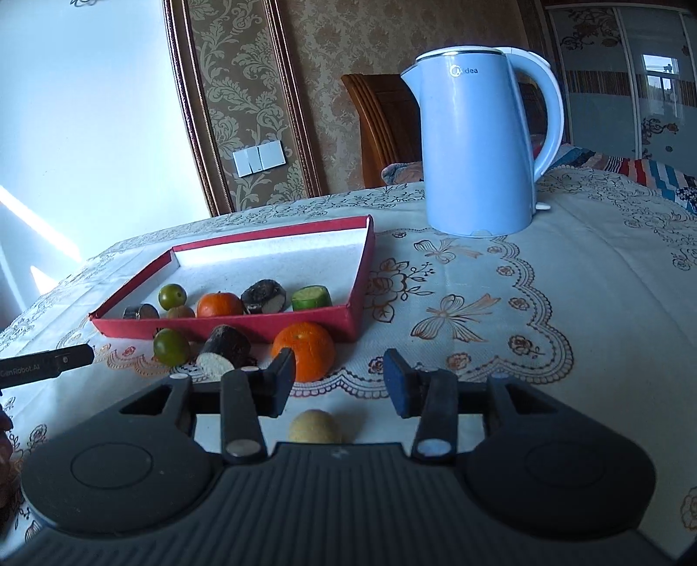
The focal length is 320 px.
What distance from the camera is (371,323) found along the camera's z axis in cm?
26.1

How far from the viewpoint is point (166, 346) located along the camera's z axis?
0.242 m

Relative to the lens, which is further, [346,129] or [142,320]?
[346,129]

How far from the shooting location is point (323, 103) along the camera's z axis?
3.756 ft

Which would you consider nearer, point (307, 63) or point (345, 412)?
point (345, 412)

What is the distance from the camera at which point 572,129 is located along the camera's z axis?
2.518 m

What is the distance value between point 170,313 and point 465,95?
1.283 feet

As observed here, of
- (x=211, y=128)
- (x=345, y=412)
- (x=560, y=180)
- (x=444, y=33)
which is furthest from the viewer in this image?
(x=444, y=33)

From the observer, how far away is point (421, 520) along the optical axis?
0.125 ft

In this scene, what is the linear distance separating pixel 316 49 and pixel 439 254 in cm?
114.8

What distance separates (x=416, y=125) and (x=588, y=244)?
1.154 m

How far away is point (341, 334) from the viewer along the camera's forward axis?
0.786 ft

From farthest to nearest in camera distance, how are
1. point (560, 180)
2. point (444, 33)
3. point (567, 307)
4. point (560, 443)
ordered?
1. point (444, 33)
2. point (560, 180)
3. point (567, 307)
4. point (560, 443)

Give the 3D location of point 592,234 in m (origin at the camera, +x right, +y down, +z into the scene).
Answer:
(0.306, -0.050, 0.304)

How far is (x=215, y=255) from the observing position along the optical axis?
0.449 metres

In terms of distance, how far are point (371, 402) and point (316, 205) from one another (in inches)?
19.72

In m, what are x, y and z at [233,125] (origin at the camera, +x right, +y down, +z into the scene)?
(-0.350, -0.497, 0.953)

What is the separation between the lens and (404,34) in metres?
1.236

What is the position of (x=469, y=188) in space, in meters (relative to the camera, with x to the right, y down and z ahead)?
(0.153, -0.102, 0.351)

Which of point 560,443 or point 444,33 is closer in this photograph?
point 560,443

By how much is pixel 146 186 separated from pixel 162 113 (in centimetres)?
24.7

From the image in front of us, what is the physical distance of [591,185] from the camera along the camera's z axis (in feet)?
1.516

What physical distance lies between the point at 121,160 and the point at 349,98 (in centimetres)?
90.8
